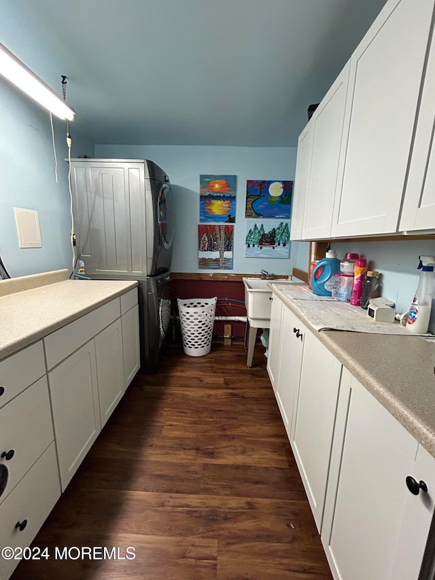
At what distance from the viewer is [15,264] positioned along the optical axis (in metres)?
1.55

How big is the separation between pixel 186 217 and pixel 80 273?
125 centimetres

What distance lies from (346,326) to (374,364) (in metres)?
0.32

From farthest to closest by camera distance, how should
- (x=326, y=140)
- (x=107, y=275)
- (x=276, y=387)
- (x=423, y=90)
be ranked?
(x=107, y=275) → (x=276, y=387) → (x=326, y=140) → (x=423, y=90)

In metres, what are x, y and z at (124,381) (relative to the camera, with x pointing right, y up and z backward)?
(-0.68, -0.67, -1.73)

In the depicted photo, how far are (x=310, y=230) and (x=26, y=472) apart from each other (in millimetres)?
1837

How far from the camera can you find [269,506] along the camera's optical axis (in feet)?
3.71

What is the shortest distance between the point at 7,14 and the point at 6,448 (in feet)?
6.00

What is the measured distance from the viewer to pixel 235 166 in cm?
259

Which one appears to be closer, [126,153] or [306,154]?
[306,154]

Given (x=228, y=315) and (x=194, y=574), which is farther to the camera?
(x=228, y=315)

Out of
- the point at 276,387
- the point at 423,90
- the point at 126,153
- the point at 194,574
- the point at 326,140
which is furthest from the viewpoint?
the point at 126,153

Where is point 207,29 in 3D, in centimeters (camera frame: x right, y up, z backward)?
(-5, 125, -114)

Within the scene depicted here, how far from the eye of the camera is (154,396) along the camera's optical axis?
1900 millimetres

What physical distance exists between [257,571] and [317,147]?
212 cm

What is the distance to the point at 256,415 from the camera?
173 cm

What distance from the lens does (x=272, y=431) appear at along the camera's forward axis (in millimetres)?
1584

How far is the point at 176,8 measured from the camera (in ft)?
3.42

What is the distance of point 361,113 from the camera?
101 cm

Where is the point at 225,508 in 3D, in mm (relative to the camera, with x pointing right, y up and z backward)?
(37, -1024, -1113)

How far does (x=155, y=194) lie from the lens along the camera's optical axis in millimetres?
1954

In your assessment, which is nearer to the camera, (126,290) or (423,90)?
(423,90)

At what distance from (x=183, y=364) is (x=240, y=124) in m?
2.27
